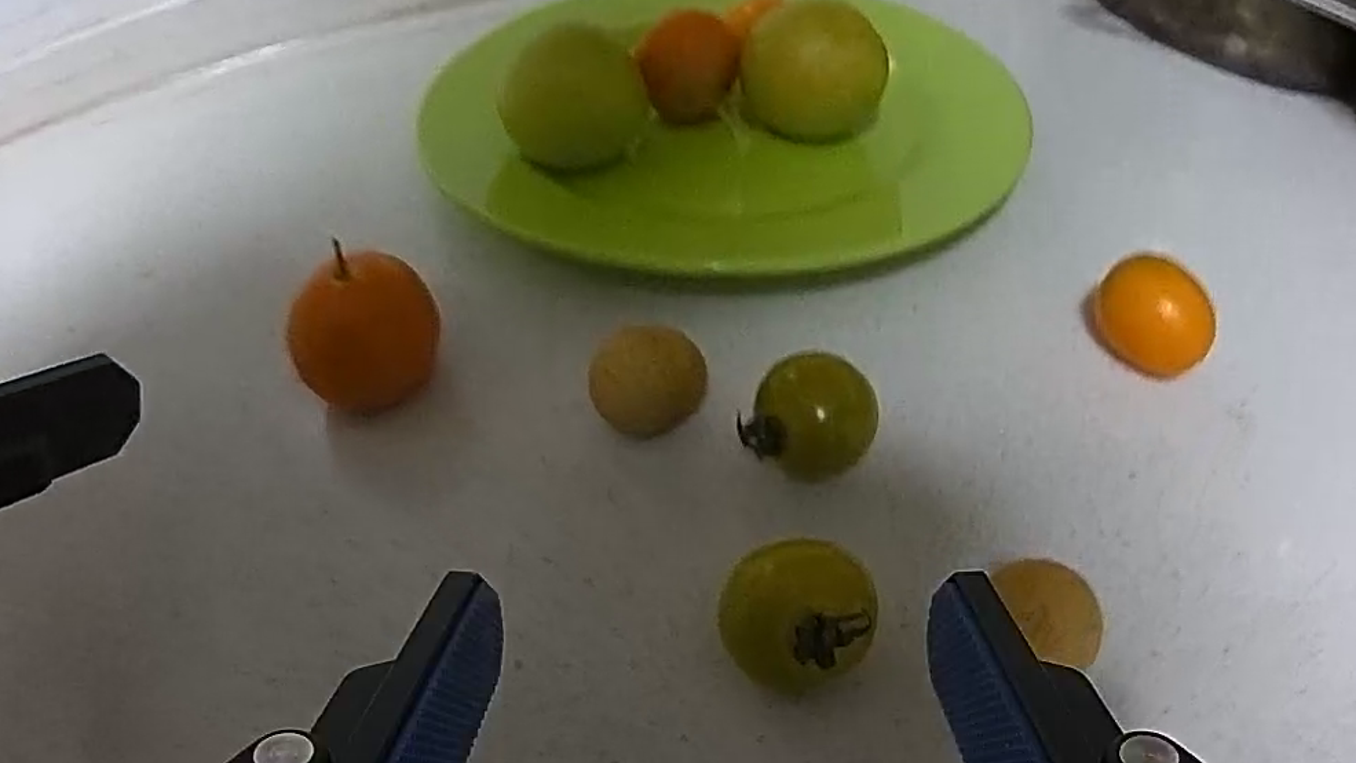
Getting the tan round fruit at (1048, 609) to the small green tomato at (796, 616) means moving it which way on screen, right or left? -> left
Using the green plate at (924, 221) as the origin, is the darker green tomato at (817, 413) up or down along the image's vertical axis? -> down
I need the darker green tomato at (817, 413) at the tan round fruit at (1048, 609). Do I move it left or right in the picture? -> right
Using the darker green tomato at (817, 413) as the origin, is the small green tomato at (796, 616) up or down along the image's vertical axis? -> down
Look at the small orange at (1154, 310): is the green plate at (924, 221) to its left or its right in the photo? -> left
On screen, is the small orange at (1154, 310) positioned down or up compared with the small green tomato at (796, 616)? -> up
